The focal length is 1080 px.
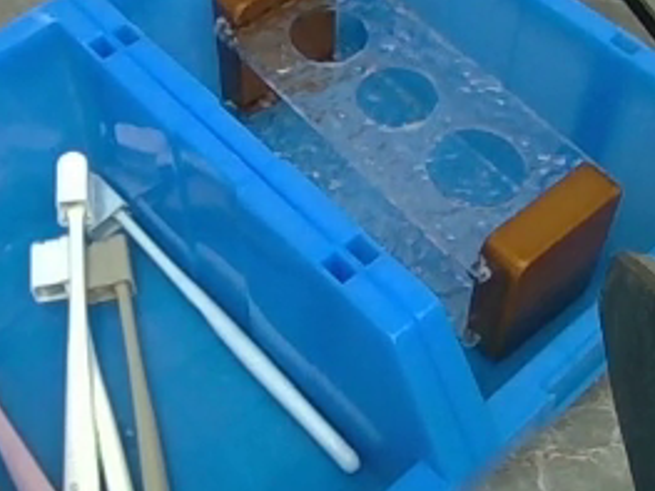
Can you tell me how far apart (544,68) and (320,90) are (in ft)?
0.308

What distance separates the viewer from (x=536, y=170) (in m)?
0.432

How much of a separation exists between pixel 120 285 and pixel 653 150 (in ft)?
0.746

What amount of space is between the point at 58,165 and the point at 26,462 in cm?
12.9

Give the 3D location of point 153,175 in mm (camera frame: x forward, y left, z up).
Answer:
(436, 71, 29)

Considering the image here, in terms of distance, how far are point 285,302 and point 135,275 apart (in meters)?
0.100

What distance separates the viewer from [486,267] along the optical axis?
408 millimetres

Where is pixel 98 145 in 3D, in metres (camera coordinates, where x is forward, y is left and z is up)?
(0.466, 0.100, 0.044)

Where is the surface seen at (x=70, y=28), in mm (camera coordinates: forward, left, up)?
(417, 102, 86)

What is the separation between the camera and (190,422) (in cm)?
44.4

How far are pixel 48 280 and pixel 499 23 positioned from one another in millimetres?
221

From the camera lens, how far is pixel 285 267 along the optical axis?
38.4 cm

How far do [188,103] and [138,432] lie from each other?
13.3cm

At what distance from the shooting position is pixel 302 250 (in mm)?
363

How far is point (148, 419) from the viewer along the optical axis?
1.424 ft

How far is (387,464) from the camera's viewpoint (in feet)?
1.376

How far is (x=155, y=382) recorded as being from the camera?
0.454 m

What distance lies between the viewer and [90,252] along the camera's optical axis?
46.9 cm
